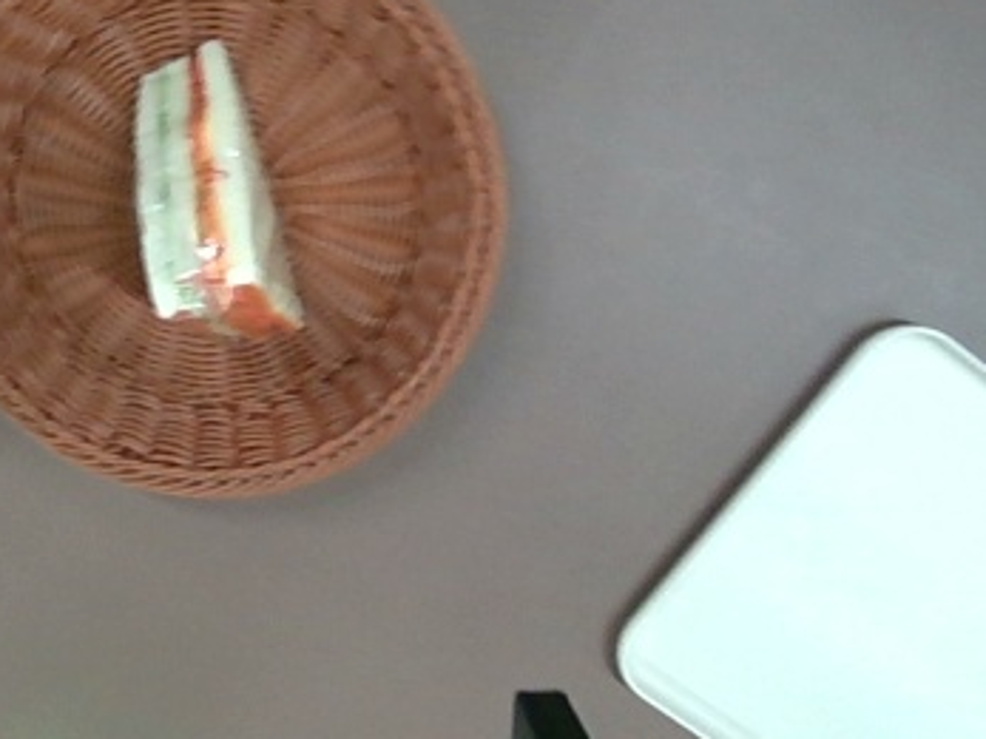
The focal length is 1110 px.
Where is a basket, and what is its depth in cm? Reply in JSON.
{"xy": [21, 362], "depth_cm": 57.8}
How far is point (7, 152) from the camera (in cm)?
57.7
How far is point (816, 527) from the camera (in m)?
0.62
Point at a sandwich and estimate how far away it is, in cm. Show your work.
Position in the image: (208, 191)
Endpoints: (138, 216), (265, 181)
Apparent size = sqrt((265 - 138)^2 + (216 - 181)^2) = 132 px
Actual size: about 6.1 cm
Distance from the camera = focal length * actual size / apparent size = 1110 * 6.1 / 132 = 51.3 cm
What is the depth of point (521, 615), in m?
0.64
